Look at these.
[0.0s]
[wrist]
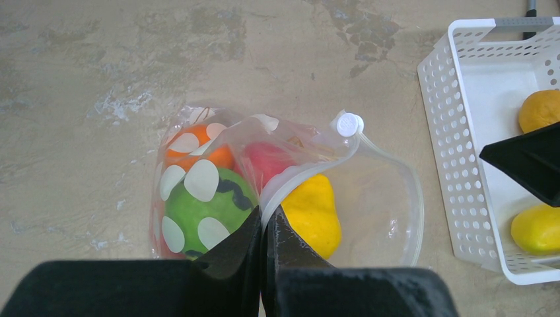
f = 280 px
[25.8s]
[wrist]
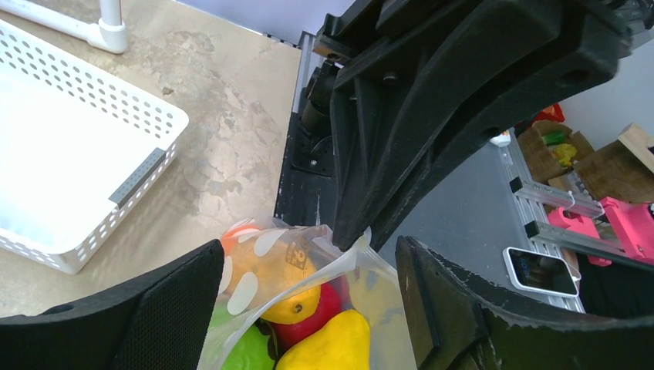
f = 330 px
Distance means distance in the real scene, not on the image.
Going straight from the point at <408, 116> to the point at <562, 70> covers 4.7 cm.
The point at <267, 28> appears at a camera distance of 74.9 cm.
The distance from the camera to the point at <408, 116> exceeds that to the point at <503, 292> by 2.7 cm.
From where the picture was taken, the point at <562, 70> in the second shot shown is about 9.7 cm away.
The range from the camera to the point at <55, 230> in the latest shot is 35.5 cm.
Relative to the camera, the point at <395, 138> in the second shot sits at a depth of 12.2 cm.
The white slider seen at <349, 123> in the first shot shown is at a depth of 17.8 cm.
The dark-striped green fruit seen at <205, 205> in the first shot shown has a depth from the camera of 21.1 cm.
